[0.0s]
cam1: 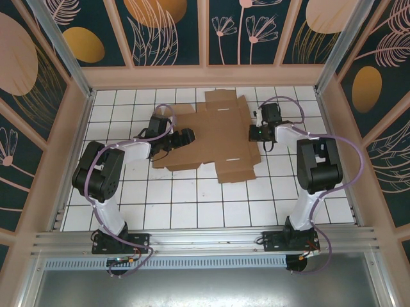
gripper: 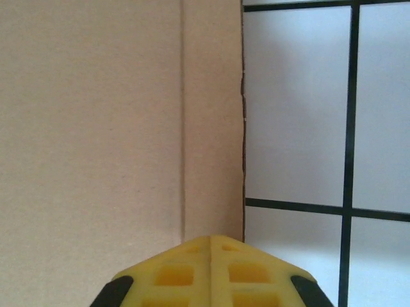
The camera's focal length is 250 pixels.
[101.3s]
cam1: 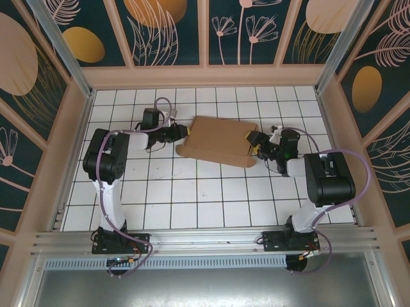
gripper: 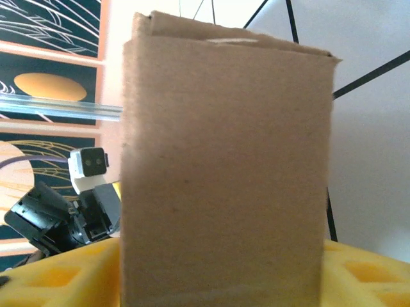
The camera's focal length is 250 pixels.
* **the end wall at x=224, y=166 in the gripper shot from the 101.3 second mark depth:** 6.4 cm
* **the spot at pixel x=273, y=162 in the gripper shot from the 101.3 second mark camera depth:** 6.5 cm
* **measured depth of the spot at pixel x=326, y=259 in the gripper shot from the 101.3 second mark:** 7.1 cm
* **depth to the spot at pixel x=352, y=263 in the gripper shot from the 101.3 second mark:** 6.8 cm
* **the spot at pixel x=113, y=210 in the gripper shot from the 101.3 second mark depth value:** 32.0 cm
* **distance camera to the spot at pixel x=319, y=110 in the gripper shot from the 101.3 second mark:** 6.5 cm
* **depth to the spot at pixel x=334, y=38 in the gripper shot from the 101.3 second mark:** 13.6 cm
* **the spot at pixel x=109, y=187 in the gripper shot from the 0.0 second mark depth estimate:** 13.9 cm
